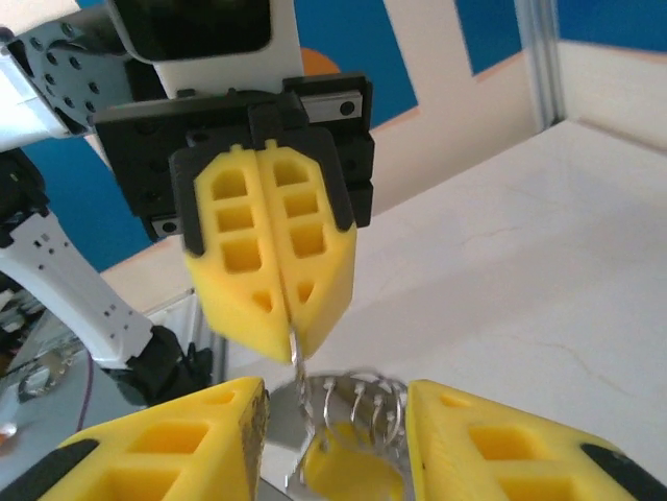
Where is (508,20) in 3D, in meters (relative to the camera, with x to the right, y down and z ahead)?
(0.303, -0.394, 0.696)

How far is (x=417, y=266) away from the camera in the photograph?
2.012 feet

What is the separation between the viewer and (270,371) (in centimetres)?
58.0

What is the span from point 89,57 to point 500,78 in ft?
2.398

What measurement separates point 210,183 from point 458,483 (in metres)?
0.100

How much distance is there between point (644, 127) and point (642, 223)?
0.202 metres

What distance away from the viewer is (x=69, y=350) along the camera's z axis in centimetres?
86.9

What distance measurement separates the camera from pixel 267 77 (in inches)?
5.90

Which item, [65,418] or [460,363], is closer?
[460,363]

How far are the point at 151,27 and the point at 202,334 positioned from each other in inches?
26.07

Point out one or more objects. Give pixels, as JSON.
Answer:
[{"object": "keyring", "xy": [355, 409]}]

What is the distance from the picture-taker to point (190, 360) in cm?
61.4

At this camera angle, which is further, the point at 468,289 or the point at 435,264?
the point at 435,264

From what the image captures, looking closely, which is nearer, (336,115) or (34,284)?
(336,115)

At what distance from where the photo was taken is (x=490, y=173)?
28.13 inches

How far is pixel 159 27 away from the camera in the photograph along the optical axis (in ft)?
0.367

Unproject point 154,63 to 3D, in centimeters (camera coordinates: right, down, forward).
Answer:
(-5.3, -5.7, 12.3)

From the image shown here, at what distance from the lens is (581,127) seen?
701 millimetres
